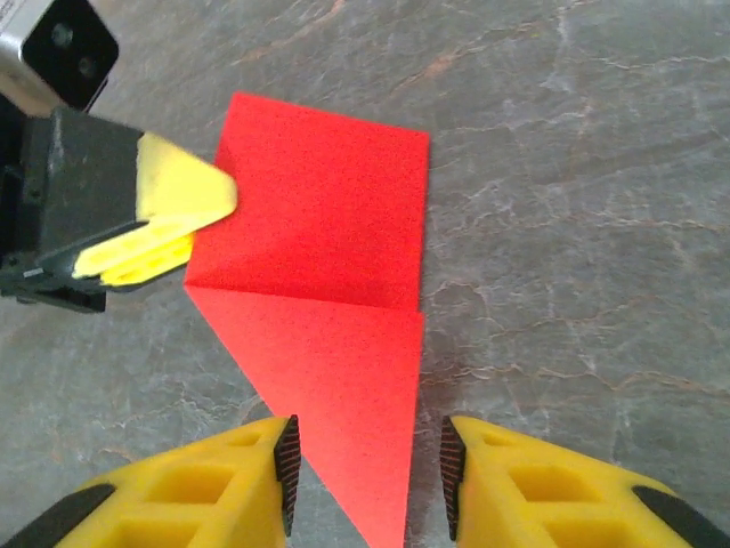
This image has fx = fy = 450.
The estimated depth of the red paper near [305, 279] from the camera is 17.9 cm.
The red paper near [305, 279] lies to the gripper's left.
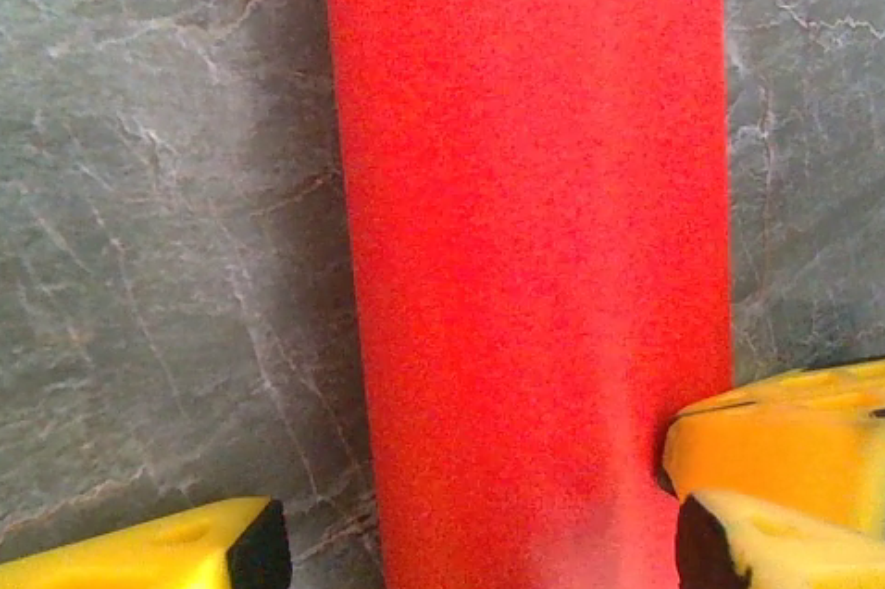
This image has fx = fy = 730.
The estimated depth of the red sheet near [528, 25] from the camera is 9.0 cm.
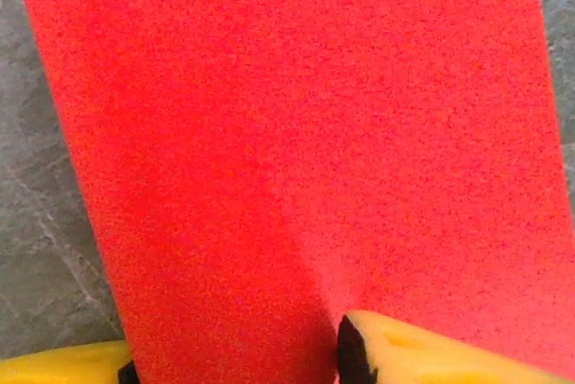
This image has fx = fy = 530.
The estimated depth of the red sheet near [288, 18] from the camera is 8.6 cm.
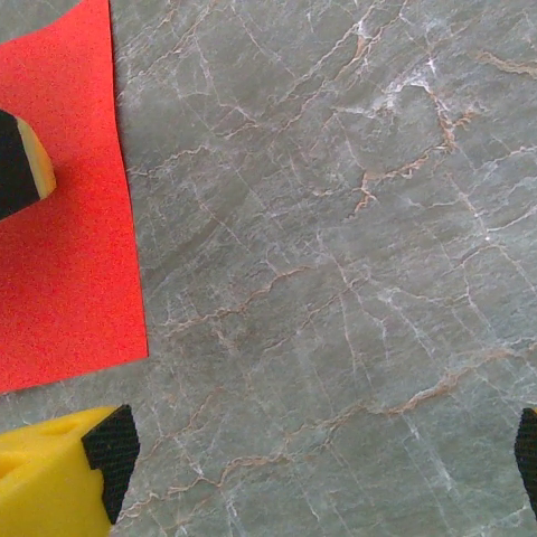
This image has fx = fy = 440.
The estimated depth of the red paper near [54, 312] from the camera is 20.5 cm.
